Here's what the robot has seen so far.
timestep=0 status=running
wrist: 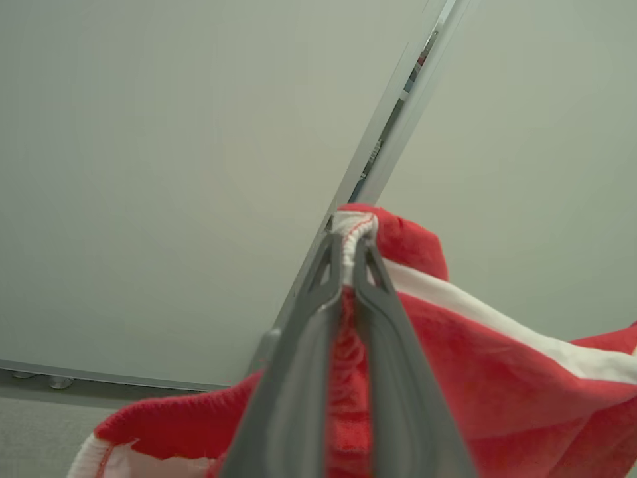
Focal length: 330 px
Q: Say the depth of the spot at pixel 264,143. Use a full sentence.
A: From the viewpoint of this photo, the spot at pixel 264,143 is 51 centimeters away.
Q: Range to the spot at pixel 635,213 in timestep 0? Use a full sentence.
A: By my estimate, the spot at pixel 635,213 in timestep 0 is 76 centimeters from the camera.
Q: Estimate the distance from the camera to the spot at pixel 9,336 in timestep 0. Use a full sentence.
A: The spot at pixel 9,336 in timestep 0 lies at roughly 53 centimeters from the camera.
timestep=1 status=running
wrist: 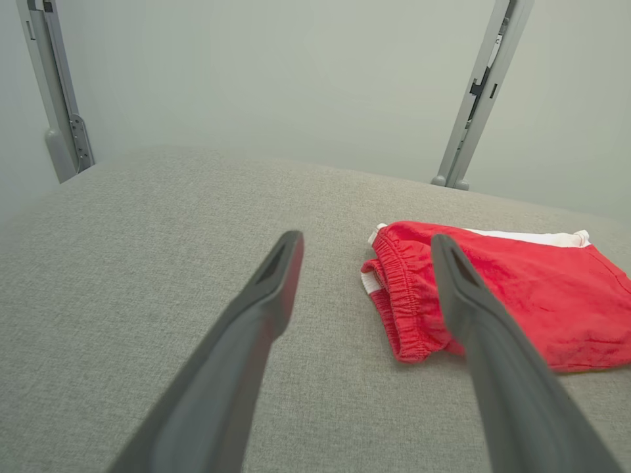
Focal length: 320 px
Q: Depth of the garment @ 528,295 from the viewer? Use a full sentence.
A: The camera sees the garment @ 528,295 at a depth of 28 centimeters.
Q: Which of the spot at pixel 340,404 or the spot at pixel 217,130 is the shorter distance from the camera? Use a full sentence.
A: In the depth comparison of the spot at pixel 340,404 and the spot at pixel 217,130, the closer one is the spot at pixel 340,404.
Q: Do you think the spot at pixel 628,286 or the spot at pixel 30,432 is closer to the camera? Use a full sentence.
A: In this photo, of the spot at pixel 628,286 and the spot at pixel 30,432, the one closer to the camera is the spot at pixel 30,432.
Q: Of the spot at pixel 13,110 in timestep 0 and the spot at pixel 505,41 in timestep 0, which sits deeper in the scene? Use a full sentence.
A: When the spot at pixel 13,110 in timestep 0 and the spot at pixel 505,41 in timestep 0 are compared by camera distance, the farther is the spot at pixel 505,41 in timestep 0.
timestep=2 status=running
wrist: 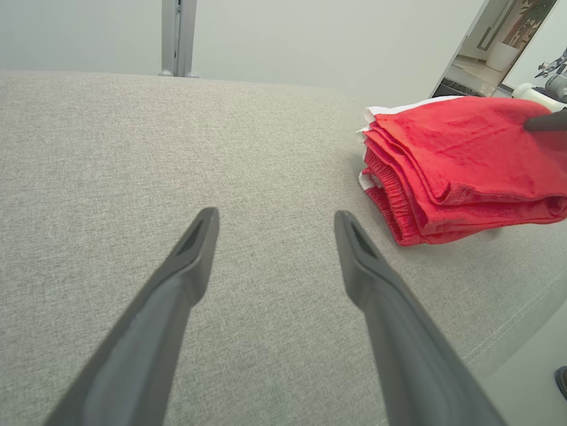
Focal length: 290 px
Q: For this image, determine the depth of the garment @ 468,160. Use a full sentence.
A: In camera coordinates, the garment @ 468,160 has a depth of 26 centimeters.
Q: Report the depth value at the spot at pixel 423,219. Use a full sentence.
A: The distance from the camera to the spot at pixel 423,219 is 24 centimeters.
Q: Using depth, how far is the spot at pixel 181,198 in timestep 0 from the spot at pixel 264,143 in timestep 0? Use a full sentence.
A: The estimated distance from the spot at pixel 264,143 in timestep 0 to the spot at pixel 181,198 in timestep 0 is 16 centimeters.
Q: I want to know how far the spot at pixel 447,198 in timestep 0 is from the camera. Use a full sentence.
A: Along the camera's viewing axis, the spot at pixel 447,198 in timestep 0 is 63 centimeters out.
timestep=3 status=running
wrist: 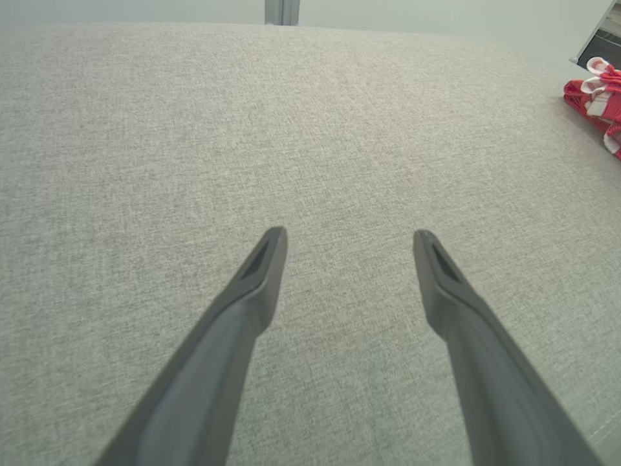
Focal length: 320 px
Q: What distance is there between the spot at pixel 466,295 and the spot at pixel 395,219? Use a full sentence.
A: The straight-line distance between the spot at pixel 466,295 and the spot at pixel 395,219 is 11 centimeters.
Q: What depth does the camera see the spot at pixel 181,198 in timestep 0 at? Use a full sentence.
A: The estimated depth of the spot at pixel 181,198 in timestep 0 from the camera is 52 centimeters.
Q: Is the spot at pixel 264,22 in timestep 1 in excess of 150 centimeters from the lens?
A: No.
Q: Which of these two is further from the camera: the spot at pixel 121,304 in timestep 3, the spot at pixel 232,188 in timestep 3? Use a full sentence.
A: Of the spot at pixel 121,304 in timestep 3 and the spot at pixel 232,188 in timestep 3, the camera is farther from the spot at pixel 232,188 in timestep 3.
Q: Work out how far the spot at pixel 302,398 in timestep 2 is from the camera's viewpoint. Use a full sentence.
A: From where the picture was taken, the spot at pixel 302,398 in timestep 2 is about 17 centimeters away.
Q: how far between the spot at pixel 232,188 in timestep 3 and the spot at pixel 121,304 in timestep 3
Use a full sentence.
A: Measured point to point, the spot at pixel 232,188 in timestep 3 and the spot at pixel 121,304 in timestep 3 are 8 centimeters apart.
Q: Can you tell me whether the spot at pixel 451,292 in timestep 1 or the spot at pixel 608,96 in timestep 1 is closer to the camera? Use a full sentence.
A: Of the spot at pixel 451,292 in timestep 1 and the spot at pixel 608,96 in timestep 1, the lower depth value goes to the spot at pixel 451,292 in timestep 1.
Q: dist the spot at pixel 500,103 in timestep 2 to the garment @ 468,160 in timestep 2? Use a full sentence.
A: Measured point to point, the spot at pixel 500,103 in timestep 2 and the garment @ 468,160 in timestep 2 are 7 centimeters apart.
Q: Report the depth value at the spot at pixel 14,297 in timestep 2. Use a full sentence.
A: The spot at pixel 14,297 in timestep 2 lies at roughly 14 centimeters from the camera.
